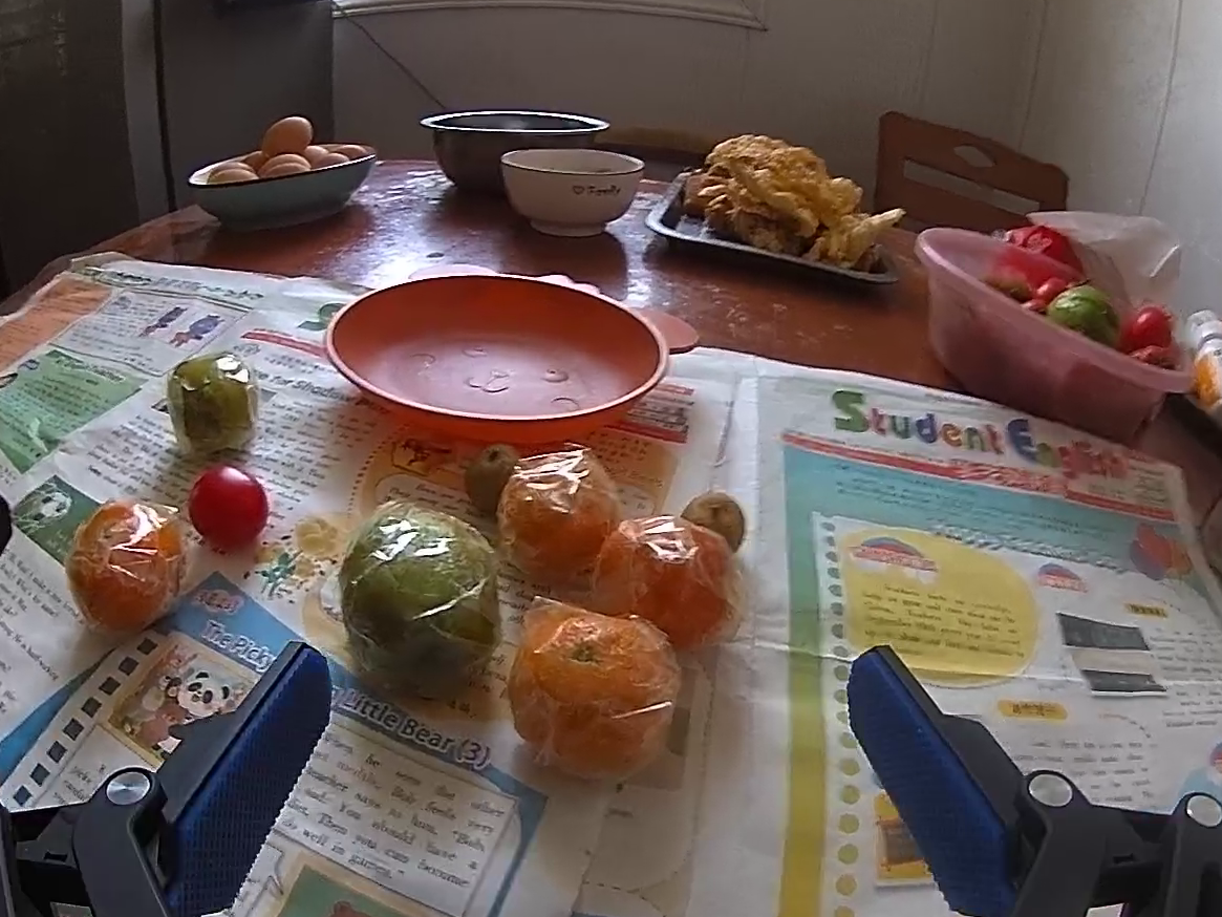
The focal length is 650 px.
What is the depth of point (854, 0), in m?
0.96
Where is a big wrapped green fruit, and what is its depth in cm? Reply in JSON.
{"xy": [420, 599], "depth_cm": 14.7}
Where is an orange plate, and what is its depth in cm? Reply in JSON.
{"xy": [496, 361], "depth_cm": 30.5}
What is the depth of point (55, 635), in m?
0.15
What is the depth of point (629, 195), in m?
0.47
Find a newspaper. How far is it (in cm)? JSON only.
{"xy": [962, 517], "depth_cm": 24.3}
